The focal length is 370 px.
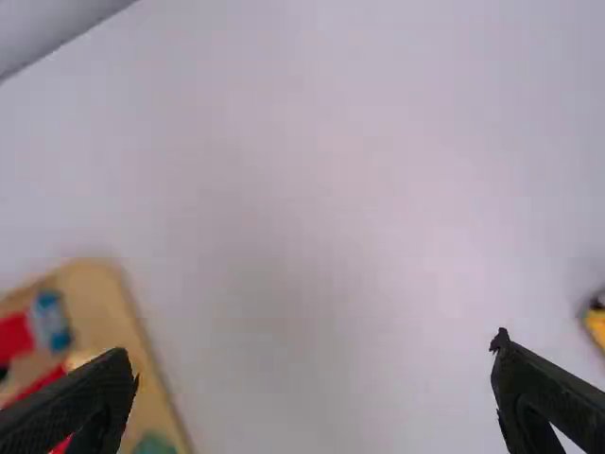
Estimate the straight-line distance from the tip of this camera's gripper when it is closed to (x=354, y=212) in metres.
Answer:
0.192

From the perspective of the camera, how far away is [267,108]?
29.3 centimetres

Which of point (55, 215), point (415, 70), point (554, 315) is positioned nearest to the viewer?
point (554, 315)

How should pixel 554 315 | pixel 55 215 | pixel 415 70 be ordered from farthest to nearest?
1. pixel 55 215
2. pixel 415 70
3. pixel 554 315

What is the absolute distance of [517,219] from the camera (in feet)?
0.863

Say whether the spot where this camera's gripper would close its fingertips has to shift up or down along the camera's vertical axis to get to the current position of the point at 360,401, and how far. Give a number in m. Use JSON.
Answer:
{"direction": "down", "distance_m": 0.089}

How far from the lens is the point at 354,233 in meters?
0.276

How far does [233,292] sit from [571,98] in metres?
0.288

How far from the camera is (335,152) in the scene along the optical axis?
28.3cm

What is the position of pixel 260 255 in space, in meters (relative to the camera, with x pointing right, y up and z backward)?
(-0.039, -0.019, -0.284)

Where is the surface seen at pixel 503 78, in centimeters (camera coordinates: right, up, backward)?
(14.3, 11.4, -27.2)

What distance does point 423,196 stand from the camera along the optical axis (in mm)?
272

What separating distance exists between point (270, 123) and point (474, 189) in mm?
162

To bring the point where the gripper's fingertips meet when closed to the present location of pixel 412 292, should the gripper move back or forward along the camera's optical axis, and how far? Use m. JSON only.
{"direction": "forward", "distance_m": 0.173}

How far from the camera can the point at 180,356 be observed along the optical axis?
11.21 inches

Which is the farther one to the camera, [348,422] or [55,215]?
[55,215]

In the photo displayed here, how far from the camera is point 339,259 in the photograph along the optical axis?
0.906 ft

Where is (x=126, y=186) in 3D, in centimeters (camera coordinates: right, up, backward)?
(-15.2, 3.6, -30.2)

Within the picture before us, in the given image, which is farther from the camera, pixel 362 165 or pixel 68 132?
pixel 68 132

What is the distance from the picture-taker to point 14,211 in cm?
31.3

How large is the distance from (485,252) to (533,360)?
20.1 centimetres

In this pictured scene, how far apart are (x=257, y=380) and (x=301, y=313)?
0.198 ft

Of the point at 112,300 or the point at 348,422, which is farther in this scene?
the point at 112,300

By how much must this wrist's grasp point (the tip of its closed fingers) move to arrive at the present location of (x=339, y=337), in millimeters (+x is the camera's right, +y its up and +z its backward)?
(21, -44, -177)

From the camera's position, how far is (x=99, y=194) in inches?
12.00

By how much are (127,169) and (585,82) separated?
35.8 centimetres

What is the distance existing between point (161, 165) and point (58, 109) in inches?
4.40
